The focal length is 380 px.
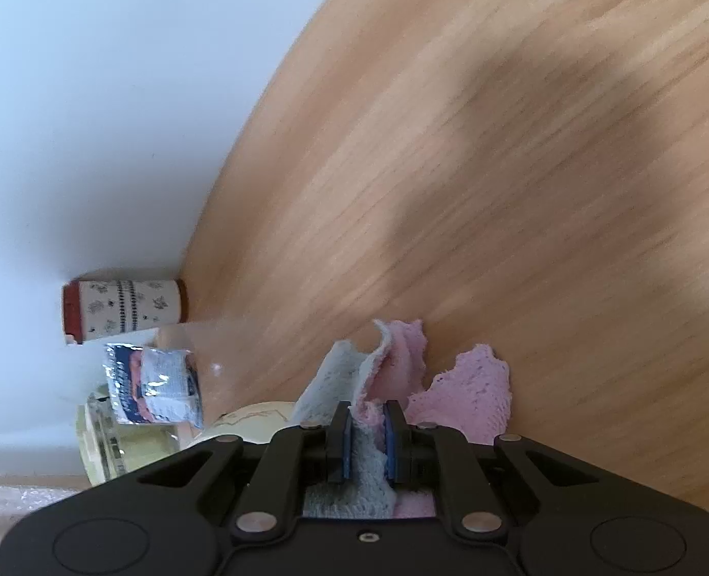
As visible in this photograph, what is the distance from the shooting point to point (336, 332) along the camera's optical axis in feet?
0.817

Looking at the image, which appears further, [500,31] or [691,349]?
[500,31]

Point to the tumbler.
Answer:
(124, 311)

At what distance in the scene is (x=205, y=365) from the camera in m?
0.455

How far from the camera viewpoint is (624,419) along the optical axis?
117mm

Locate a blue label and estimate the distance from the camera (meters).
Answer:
[154, 385], 0.487 meters

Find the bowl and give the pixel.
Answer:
[251,421]

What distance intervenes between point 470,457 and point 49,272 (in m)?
0.457

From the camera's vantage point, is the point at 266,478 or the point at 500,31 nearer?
the point at 266,478

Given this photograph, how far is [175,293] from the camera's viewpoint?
1.603ft

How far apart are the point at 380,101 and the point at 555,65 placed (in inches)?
4.10

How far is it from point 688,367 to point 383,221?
0.167 meters

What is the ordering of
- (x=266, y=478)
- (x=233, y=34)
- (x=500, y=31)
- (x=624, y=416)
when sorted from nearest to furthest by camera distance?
(x=266, y=478) < (x=624, y=416) < (x=500, y=31) < (x=233, y=34)

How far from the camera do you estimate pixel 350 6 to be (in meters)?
0.215

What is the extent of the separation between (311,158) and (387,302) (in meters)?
0.118

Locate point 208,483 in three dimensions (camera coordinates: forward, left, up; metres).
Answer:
(0.064, 0.029, -0.037)

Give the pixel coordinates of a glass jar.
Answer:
(118,446)

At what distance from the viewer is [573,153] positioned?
12.9cm

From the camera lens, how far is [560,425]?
0.456 ft

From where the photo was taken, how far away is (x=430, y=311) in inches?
7.50

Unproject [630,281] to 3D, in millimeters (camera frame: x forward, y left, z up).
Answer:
(116, -102, 5)
